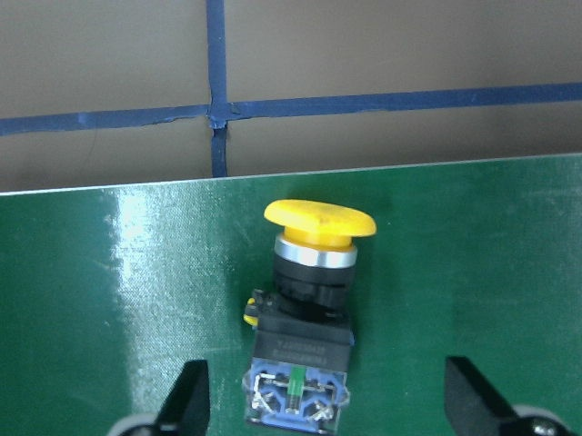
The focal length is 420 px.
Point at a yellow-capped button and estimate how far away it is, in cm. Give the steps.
Pixel: (324, 226)
Edge pixels: (265, 214), (371, 235)
Size in pixels = √((371 - 265)² + (235 - 214)²) = 108 px
Real size ≈ 4.2 cm
Depth = focal length · real size / size in pixels = 420 · 4.2 / 108 = 16.3 cm
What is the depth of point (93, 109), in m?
0.243
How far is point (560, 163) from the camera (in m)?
0.168
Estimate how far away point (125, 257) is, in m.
0.176
